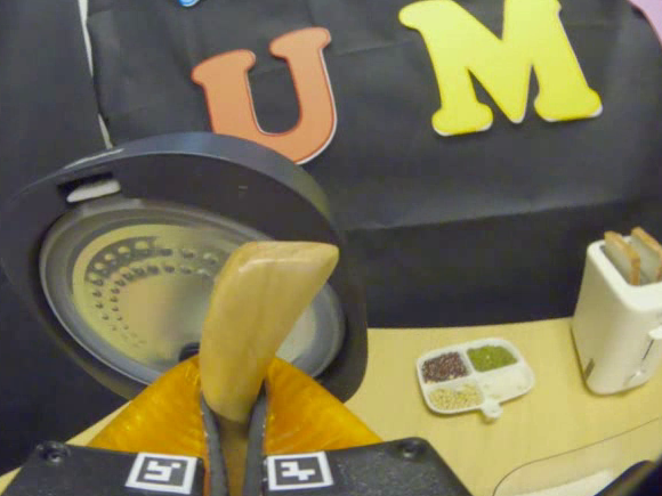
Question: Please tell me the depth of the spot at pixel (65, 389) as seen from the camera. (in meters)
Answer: 0.725 meters

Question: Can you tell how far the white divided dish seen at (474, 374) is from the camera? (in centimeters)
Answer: 48.4 centimeters

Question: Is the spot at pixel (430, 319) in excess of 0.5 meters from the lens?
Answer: Yep

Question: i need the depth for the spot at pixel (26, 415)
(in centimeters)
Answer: 70.1 centimeters

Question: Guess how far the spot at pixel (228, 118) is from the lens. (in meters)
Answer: 0.680 meters

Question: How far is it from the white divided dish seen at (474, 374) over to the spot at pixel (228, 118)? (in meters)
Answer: 0.692 meters

